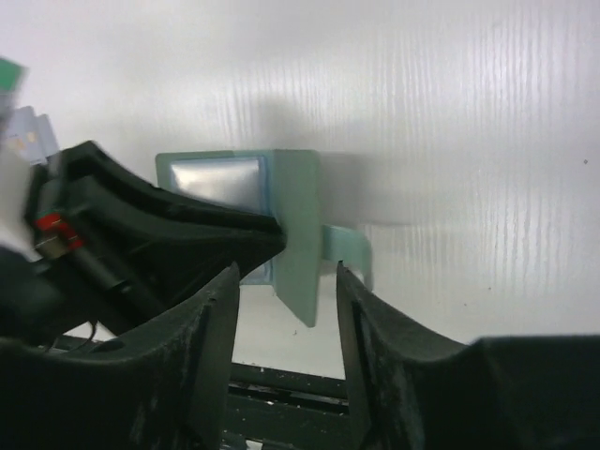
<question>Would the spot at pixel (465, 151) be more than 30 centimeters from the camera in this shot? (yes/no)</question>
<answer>No.</answer>
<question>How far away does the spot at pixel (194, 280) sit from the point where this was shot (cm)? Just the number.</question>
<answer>20.4</answer>
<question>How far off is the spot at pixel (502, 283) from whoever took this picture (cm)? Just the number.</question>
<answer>23.3</answer>
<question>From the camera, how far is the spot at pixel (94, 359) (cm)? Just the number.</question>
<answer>6.2</answer>
